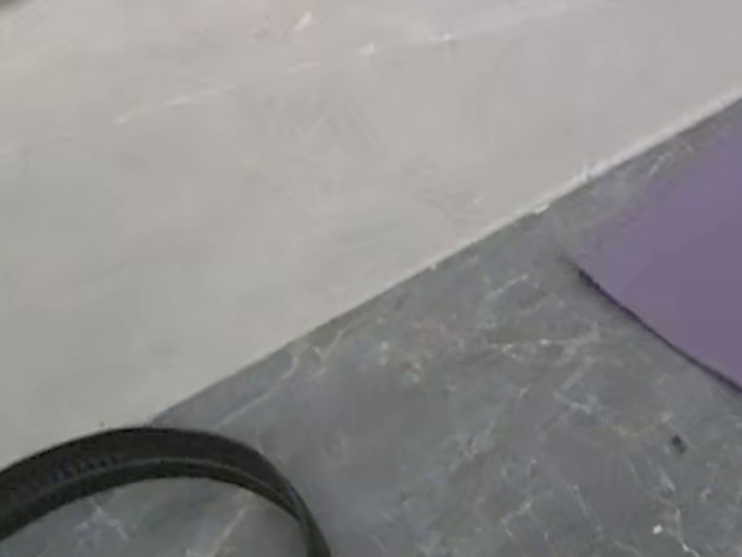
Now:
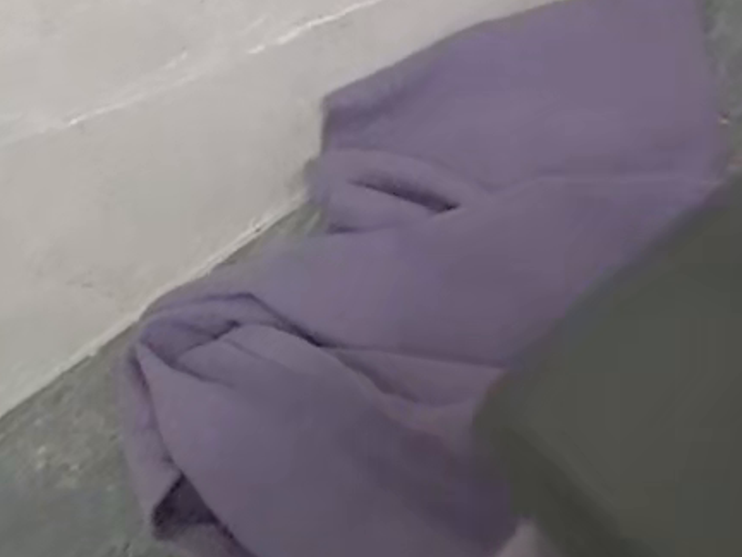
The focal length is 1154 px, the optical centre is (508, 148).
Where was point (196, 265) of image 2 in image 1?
[533, 199]
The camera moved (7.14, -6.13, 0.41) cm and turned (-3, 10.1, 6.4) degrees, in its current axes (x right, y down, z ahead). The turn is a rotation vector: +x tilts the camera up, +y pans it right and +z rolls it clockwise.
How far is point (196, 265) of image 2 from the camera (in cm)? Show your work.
In image 1: (533, 199)
Lens distortion: small, but non-square pixels can throw off triangulation
Depth by eye ≈ 62.7 cm
